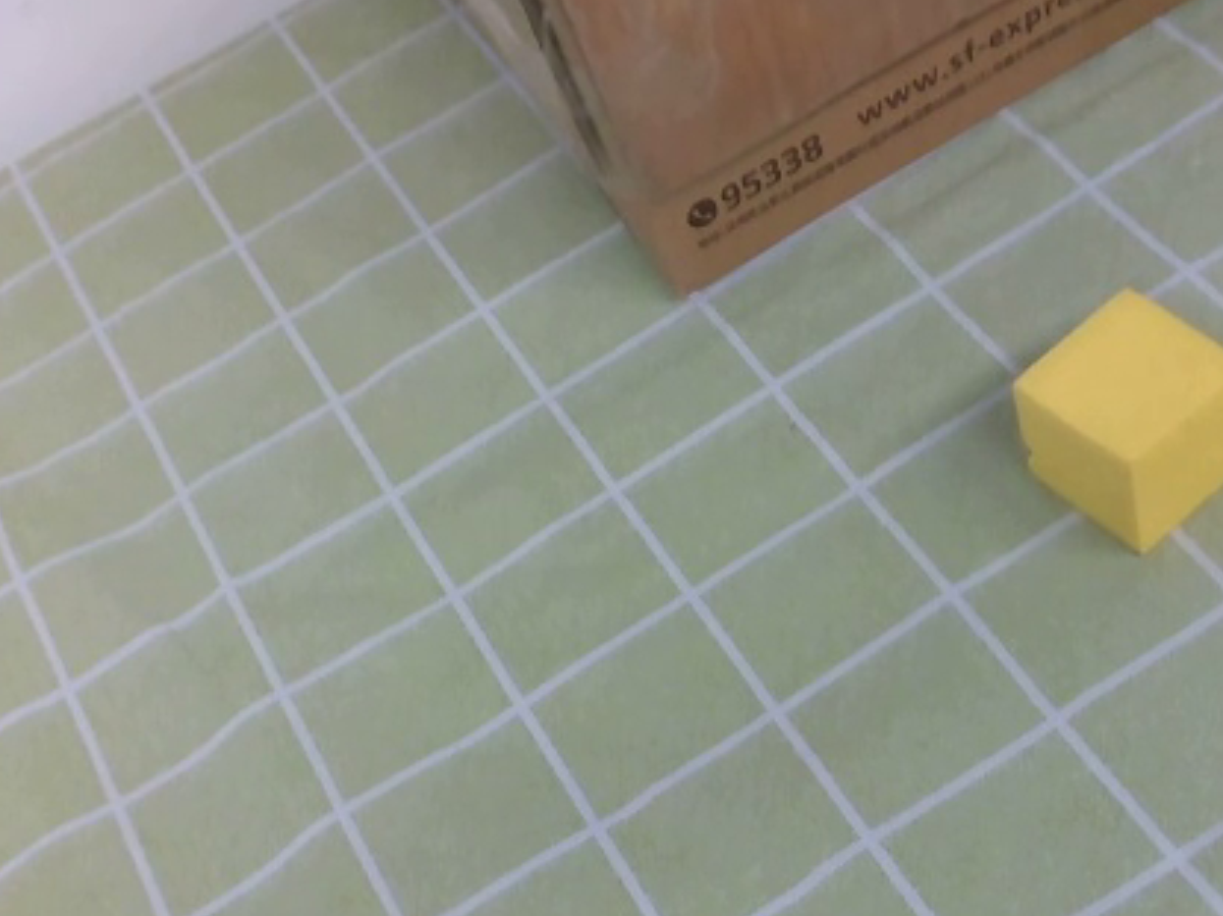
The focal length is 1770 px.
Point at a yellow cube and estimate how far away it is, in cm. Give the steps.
Pixel: (1130, 413)
Edges: (1061, 339), (1215, 493)
Size in the image = sqrt((1215 - 1061)^2 + (493 - 339)^2) = 218 px
Actual size ≈ 4.9 cm
Depth = focal length * actual size / size in the image = 1770 * 4.9 / 218 = 39.8 cm
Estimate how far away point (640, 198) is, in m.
0.445
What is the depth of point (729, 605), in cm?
42.5
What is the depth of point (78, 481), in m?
0.501
